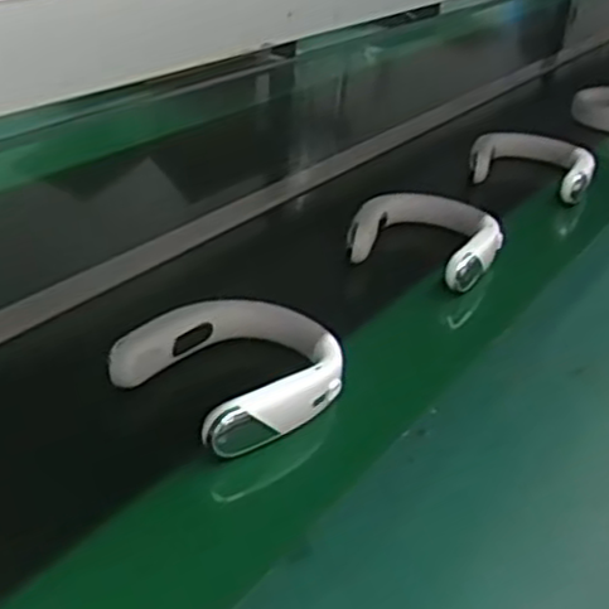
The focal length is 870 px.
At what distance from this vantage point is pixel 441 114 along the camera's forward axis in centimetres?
203.6

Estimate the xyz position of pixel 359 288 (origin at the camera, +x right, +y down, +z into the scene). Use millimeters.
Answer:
(72, -21, 1142)

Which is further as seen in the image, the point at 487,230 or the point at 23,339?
the point at 487,230

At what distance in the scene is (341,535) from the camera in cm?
68.3

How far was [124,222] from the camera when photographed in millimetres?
1845

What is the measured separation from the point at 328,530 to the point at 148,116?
1.231 m

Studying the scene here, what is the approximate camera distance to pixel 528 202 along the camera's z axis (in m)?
1.397

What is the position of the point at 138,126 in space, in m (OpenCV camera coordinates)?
(-0.332, -0.354, 1.745)

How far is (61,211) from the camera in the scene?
1.725m

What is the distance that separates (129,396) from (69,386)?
63 millimetres

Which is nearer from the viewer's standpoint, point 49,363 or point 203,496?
point 203,496

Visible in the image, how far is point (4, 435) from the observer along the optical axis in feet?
2.925

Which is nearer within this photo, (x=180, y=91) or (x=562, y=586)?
(x=562, y=586)

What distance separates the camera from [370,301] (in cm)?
113.2

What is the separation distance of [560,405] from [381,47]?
1.792m

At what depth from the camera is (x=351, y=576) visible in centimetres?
62.4

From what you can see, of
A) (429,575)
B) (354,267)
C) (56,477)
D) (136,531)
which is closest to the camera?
(429,575)

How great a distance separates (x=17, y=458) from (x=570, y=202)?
3.074ft

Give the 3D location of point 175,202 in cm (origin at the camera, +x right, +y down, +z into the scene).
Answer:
(-27.1, -21.5, 184.0)

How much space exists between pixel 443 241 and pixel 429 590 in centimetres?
64.3

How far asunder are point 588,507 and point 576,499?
0.011m

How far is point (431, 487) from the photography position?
0.742 metres

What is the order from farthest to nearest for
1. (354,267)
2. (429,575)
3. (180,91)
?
(180,91) → (354,267) → (429,575)
